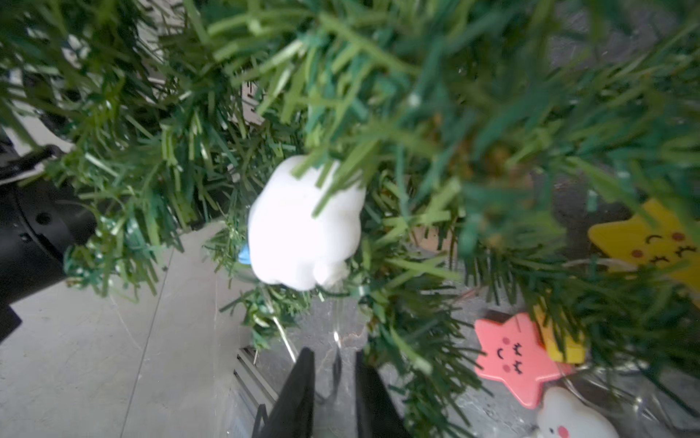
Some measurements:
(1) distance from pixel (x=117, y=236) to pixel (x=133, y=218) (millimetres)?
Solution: 8 mm
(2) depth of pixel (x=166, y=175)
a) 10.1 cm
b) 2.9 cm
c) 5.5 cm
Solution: a
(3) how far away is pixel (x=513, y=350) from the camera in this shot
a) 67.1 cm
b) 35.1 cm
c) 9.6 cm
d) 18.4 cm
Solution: d
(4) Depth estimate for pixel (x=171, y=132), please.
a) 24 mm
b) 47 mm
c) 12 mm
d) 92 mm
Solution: d
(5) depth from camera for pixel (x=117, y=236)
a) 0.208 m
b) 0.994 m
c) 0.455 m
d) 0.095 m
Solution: d
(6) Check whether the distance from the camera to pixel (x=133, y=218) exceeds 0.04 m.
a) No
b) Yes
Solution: b
